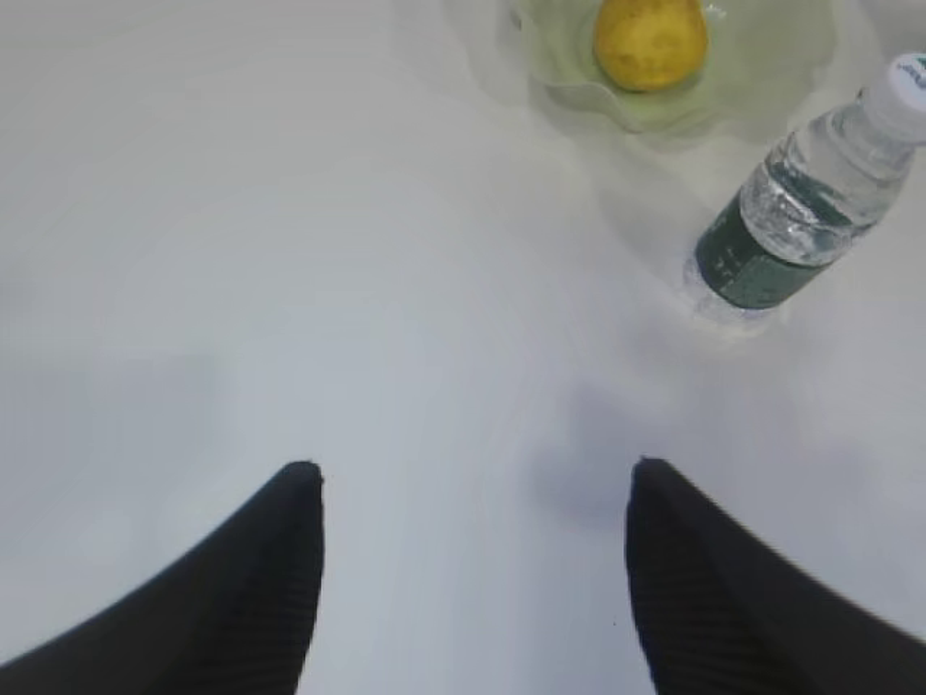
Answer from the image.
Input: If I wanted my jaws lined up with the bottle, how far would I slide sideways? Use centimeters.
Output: Right by 15.4 centimetres
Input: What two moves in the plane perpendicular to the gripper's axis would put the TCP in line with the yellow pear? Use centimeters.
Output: Right by 10.7 centimetres / up by 7.6 centimetres
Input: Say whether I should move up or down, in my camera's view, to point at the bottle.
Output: Up
